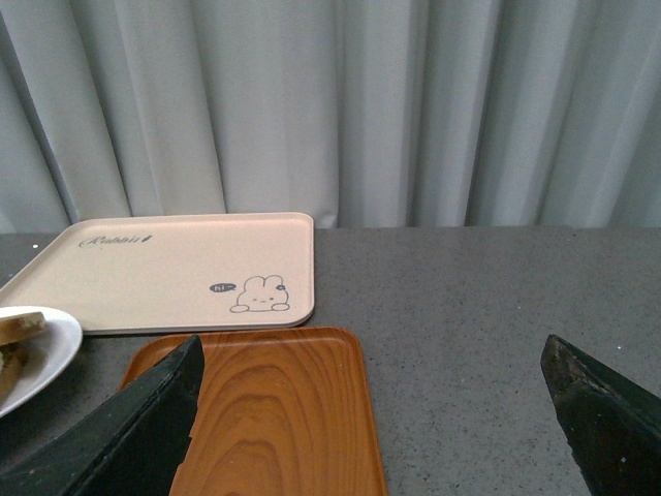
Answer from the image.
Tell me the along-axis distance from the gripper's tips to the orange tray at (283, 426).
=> 14.7 centimeters.
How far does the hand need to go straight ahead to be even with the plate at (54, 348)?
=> 22.8 centimeters.
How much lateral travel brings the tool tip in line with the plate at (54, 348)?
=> 28.6 centimeters to the left.
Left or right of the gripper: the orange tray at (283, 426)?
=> Left.
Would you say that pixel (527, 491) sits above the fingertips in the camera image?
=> No.
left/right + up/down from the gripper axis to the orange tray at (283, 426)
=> 4.8 centimeters to the left / 22.7 centimeters down.
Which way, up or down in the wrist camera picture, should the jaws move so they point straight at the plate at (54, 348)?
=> Down.
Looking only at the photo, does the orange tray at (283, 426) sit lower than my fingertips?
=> Yes.
